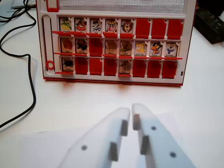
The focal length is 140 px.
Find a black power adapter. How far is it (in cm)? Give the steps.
Location: (213, 25)
Edges: (203, 34), (218, 17)
Span in the image = √((218 - 203)² + (34 - 17)²) = 23 px
True span ≈ 6.0 cm
Depth = focal length × true span / span in the image = 140 × 6.0 / 23 = 36.5 cm
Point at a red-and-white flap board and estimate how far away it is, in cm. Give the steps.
Location: (113, 80)
Edges: (40, 43), (189, 43)
Span in the image = 189 - 40 = 149 px
True span ≈ 30.3 cm
Depth = focal length × true span / span in the image = 140 × 30.3 / 149 = 28.5 cm
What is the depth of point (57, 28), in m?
0.284
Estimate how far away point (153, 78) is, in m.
0.303
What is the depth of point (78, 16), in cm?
27.6
